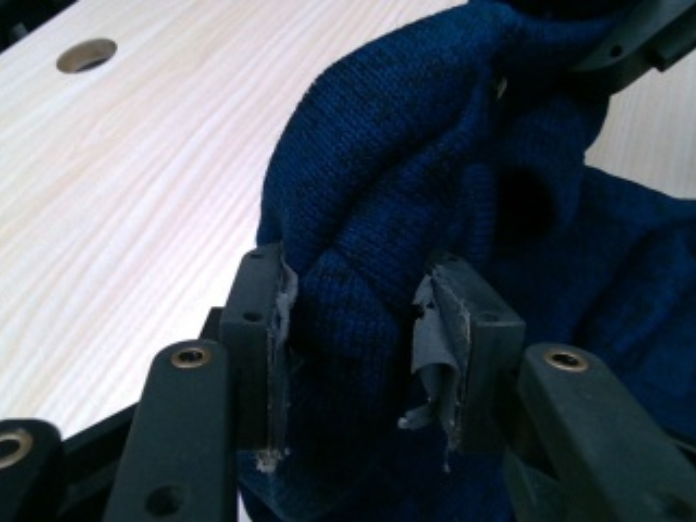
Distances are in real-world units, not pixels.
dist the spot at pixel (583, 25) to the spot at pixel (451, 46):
4.3 centimeters
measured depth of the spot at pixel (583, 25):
12.9 centimeters
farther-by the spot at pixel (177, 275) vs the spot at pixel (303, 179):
13.3 centimeters
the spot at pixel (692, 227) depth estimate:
20.5 centimeters
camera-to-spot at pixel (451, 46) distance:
11.2 centimeters
